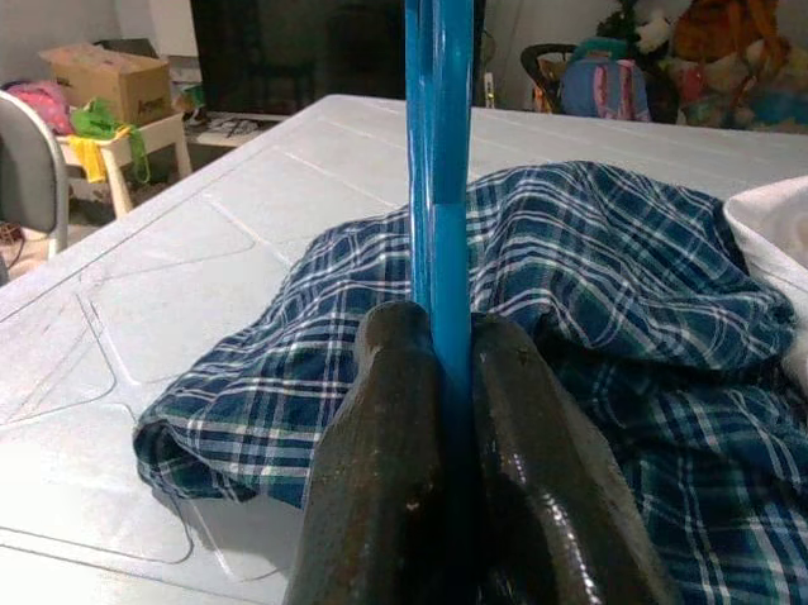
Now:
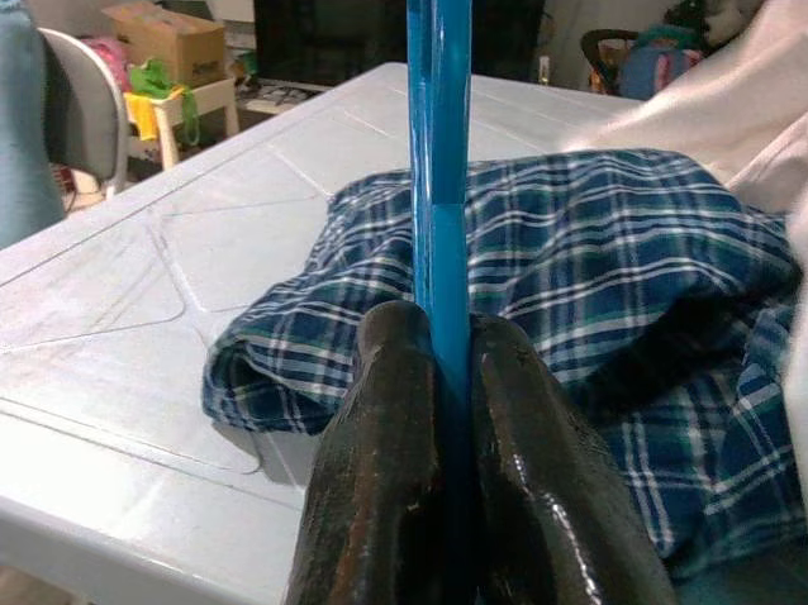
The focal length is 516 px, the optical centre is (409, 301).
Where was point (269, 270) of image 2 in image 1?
[205, 333]
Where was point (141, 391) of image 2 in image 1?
[65, 482]
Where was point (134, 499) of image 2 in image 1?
out of view
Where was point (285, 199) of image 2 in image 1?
[222, 252]
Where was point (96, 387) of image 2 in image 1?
[16, 483]
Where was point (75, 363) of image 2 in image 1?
out of view
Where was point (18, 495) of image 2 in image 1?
out of view
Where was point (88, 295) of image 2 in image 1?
[10, 378]
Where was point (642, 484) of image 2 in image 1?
hidden
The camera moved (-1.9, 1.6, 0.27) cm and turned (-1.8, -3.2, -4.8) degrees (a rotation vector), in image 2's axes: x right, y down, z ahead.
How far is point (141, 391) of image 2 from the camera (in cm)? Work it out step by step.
In image 1: (65, 482)
Lens distortion: small
Corrected for the turn = (65, 482) rotated by (1.8, 3.2, 4.8) degrees = (96, 431)
Parallax in x = 96 − 141 = -45 px
Pixels from centre = 96 − 409 = -313 px
Depth = (focal length × move right − pixels from centre × move ahead) ÷ parallax = (516 × (-1.9) − (-313) × 0.27) ÷ (-45) = (-980.4 − (-84.51)) ÷ (-45) = -895.89 ÷ (-45) = 19.9 cm
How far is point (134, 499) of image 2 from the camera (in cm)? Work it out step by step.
In image 1: out of view, so can't triangulate
Estimated depth ≈ 15.8 cm
